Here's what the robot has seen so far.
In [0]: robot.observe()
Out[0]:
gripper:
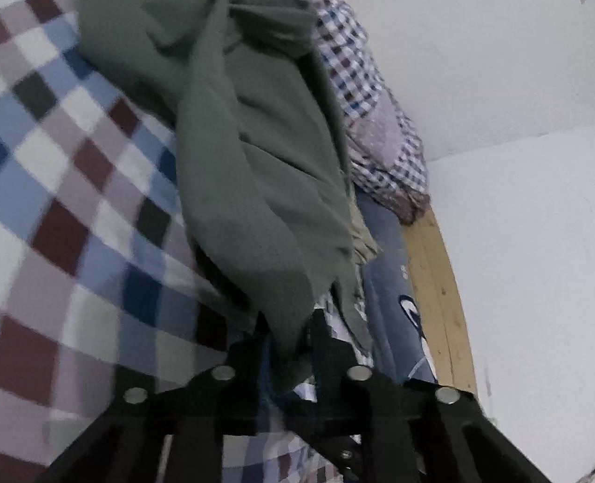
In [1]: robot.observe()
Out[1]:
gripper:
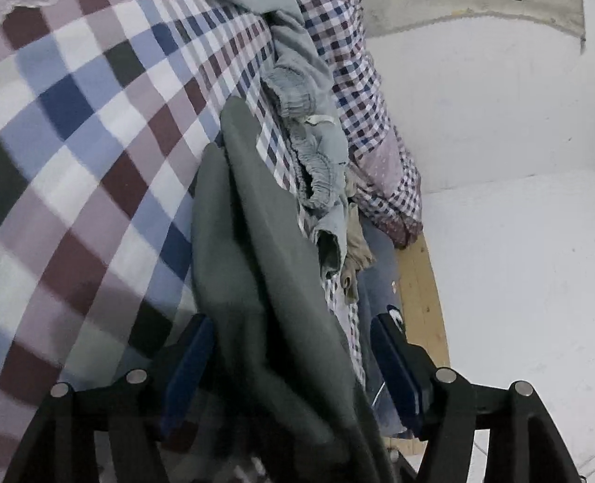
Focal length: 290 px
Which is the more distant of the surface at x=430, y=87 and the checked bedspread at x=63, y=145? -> the surface at x=430, y=87
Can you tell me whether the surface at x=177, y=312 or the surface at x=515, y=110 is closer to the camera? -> the surface at x=177, y=312
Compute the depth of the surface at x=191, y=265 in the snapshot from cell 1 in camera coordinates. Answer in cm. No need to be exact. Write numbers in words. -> fifteen centimetres
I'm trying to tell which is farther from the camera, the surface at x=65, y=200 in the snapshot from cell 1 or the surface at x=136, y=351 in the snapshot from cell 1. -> the surface at x=136, y=351 in the snapshot from cell 1
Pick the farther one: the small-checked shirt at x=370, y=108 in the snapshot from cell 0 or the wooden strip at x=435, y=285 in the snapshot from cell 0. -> the wooden strip
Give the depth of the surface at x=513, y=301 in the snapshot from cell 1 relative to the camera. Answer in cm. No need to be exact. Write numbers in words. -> one hundred fourteen centimetres
